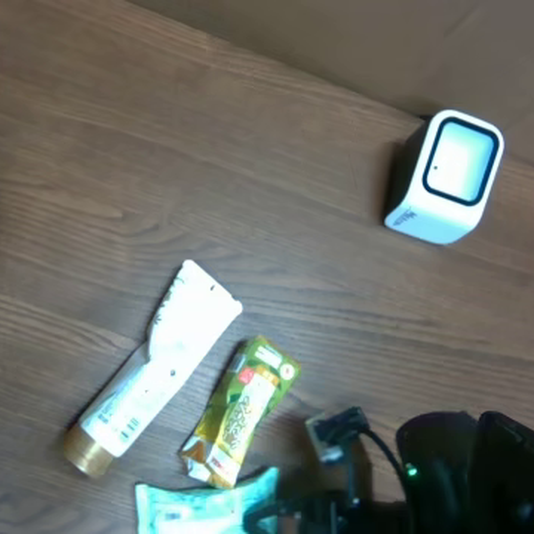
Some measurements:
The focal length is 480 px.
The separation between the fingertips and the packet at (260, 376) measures 356mm.
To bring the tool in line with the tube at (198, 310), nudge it left.
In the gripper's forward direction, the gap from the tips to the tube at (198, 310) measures 329mm.
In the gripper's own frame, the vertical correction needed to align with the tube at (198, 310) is 168mm down.
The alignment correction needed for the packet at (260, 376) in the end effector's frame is 47mm right and 210mm down.
